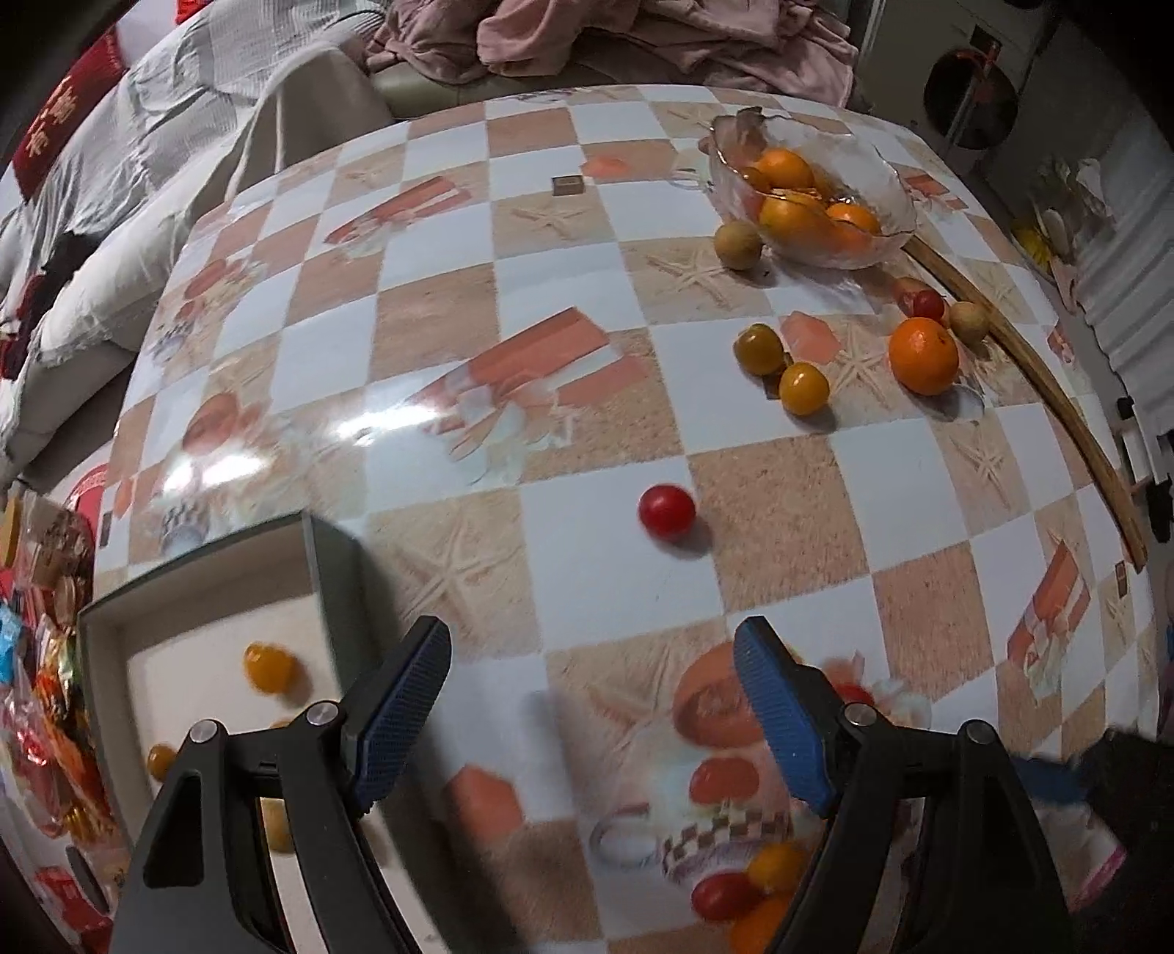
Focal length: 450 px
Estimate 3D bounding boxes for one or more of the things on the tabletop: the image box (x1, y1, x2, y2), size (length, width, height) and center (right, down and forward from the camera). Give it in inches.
- red cherry tomato: [638, 484, 696, 540], [0.7, 0.7, 0.6], [1.1, 0.5, 6.2] in

